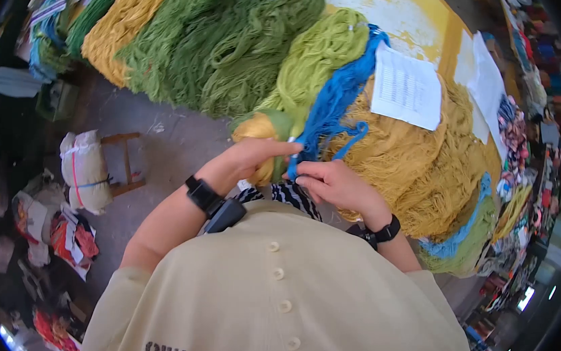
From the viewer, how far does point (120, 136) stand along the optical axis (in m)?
0.887

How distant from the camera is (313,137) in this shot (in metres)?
0.528

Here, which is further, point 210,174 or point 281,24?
point 281,24

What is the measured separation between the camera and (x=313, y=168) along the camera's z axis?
0.330 metres

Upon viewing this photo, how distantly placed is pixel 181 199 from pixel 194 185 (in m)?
0.029

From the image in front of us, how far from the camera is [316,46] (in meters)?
0.486

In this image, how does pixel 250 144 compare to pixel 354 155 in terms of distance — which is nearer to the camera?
pixel 250 144

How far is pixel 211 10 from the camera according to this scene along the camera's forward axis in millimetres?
389

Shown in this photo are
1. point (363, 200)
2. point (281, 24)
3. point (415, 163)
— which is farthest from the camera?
point (415, 163)

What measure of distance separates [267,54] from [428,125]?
45.6cm

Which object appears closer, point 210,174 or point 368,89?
point 210,174

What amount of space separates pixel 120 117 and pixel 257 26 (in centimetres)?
115.3

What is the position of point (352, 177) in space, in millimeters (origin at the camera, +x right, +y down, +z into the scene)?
(109, 3, 301)

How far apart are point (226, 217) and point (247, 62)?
0.374 m

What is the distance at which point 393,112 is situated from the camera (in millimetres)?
467

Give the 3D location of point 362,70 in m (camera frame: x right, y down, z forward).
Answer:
(0.240, -0.299, 0.510)

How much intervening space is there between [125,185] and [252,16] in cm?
107.9

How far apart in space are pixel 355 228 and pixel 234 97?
0.395 meters

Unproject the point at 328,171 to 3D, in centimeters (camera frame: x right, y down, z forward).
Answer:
(7.5, -0.5, 32.0)

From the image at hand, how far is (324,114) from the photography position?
1.701 feet

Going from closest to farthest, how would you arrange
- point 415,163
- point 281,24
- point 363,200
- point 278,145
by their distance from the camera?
point 363,200
point 278,145
point 281,24
point 415,163

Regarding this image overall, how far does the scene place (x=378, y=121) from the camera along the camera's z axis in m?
0.520

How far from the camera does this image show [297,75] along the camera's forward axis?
1.624 feet
